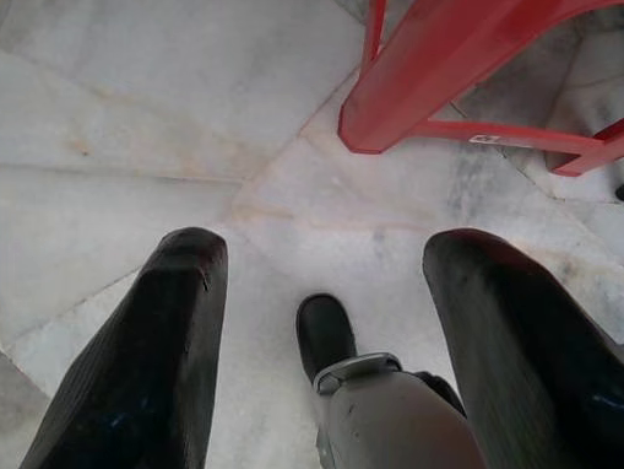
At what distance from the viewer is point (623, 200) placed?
0.673m

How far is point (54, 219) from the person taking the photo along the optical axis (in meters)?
0.637

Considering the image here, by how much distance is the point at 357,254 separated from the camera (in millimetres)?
657

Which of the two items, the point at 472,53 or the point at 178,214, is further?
the point at 178,214

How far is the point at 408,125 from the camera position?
52.2 cm

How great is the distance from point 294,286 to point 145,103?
310 millimetres

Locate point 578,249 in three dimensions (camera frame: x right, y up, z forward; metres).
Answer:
(0.354, -0.020, 0.674)

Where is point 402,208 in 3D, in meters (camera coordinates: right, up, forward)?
(0.120, 0.035, 0.660)

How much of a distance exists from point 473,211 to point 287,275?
0.850 feet

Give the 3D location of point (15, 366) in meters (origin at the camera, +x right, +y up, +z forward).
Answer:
(-0.378, -0.168, 0.631)

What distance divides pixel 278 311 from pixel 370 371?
0.343 meters

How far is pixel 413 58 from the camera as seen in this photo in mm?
396

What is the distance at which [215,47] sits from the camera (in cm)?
65.1

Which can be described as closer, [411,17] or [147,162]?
[411,17]

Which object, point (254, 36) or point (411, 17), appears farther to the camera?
point (254, 36)

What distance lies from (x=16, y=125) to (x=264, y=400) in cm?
48.2

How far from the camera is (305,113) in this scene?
65.5 centimetres

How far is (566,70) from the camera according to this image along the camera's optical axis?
2.202 feet

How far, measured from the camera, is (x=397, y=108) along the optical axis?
0.476 meters

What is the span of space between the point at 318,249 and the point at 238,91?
23.3 cm

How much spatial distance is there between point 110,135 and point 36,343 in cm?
28.3
